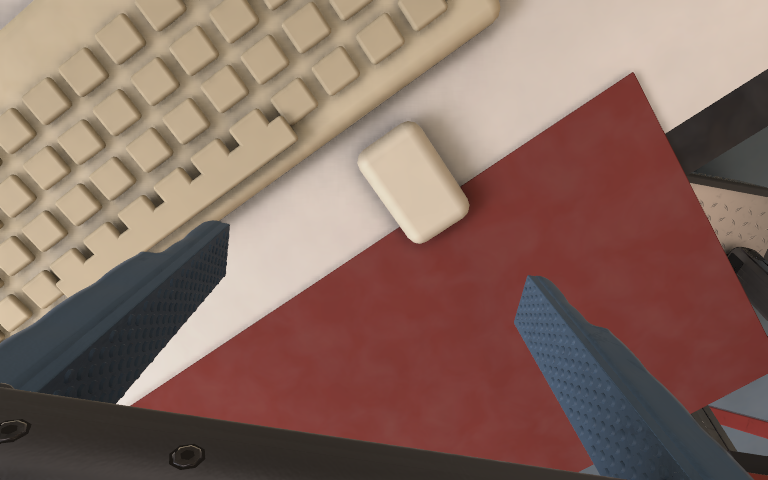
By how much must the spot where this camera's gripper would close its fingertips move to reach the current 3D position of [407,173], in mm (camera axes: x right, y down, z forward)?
(25, -77, 236)

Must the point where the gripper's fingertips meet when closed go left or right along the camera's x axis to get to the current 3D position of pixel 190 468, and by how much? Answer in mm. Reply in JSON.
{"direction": "left", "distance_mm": 23}

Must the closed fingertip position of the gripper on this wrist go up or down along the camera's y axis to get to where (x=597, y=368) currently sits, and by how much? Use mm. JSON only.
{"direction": "down", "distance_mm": 23}

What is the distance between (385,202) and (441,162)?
65 millimetres

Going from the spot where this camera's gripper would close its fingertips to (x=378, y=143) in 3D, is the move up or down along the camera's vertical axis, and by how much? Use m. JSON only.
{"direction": "up", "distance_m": 0.105}

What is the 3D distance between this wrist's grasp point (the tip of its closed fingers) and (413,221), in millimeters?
254

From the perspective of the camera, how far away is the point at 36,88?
1.355ft

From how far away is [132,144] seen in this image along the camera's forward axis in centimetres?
42.8

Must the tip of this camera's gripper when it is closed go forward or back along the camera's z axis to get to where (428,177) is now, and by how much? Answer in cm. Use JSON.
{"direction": "forward", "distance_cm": 23.7}

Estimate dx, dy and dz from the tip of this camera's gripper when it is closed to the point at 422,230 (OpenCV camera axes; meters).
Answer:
(0.040, -0.024, 0.252)

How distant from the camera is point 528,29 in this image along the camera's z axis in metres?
0.433

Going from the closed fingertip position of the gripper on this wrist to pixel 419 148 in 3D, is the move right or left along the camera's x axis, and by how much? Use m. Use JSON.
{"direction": "right", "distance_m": 0.036}

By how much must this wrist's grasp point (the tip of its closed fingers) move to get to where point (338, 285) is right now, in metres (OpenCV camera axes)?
(-0.045, 0.033, 0.295)

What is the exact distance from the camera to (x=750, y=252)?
104.2 cm

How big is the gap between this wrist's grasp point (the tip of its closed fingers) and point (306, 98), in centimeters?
25.8

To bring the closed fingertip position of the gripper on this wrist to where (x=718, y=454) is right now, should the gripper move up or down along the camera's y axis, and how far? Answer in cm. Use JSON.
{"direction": "down", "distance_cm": 3.3}

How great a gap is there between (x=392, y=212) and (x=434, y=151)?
0.070 meters

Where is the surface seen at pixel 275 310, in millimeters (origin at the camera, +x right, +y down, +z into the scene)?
(-117, 76, 511)

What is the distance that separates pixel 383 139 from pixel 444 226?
0.333 ft

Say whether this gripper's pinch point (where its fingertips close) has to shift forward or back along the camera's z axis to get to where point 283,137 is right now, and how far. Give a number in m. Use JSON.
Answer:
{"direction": "forward", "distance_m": 0.212}
